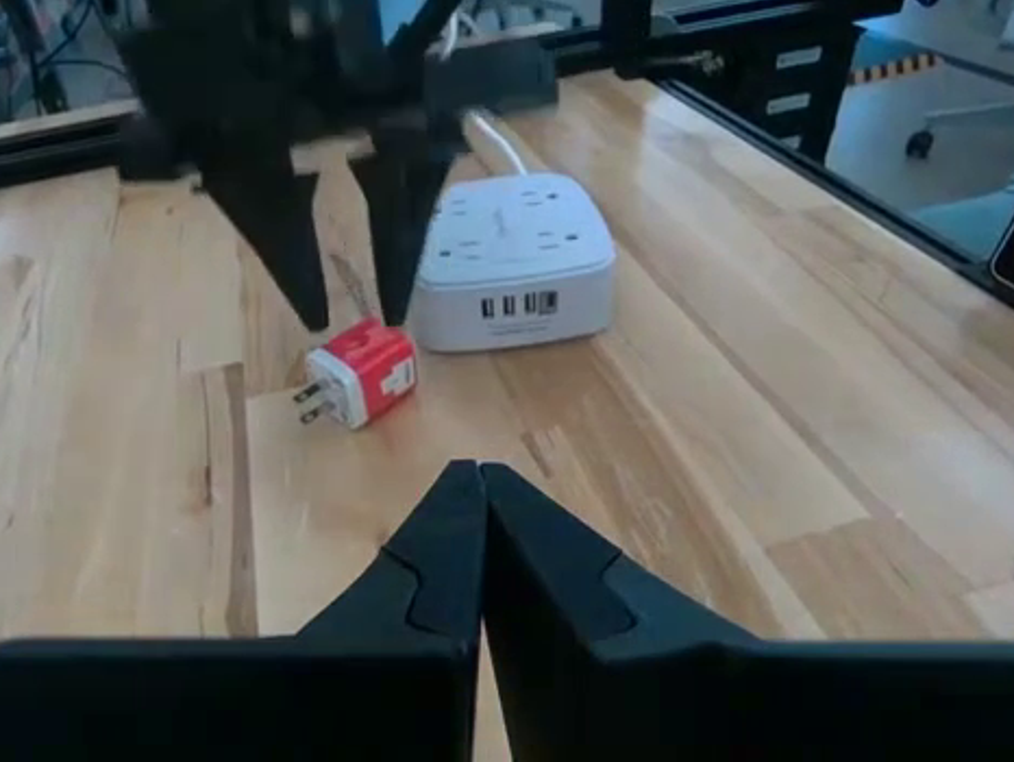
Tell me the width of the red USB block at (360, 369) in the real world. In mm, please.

51 mm

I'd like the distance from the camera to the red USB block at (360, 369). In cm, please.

31.4 cm

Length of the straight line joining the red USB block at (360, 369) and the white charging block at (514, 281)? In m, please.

0.088 m

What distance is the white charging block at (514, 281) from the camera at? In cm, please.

34.1 cm

